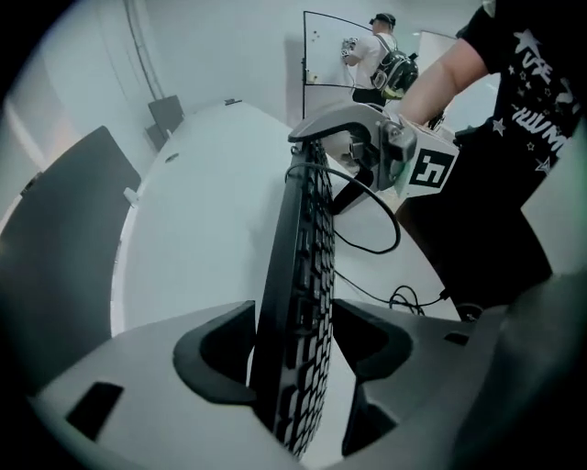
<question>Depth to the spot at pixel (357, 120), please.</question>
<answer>0.12 m, roughly.</answer>
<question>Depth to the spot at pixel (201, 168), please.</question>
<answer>0.33 m, roughly.</answer>
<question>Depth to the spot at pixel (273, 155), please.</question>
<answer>0.35 m, roughly.</answer>
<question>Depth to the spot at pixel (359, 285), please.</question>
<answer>0.18 m, roughly.</answer>
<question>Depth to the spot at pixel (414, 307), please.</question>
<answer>0.15 m, roughly.</answer>
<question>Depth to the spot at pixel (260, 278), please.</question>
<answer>0.18 m, roughly.</answer>
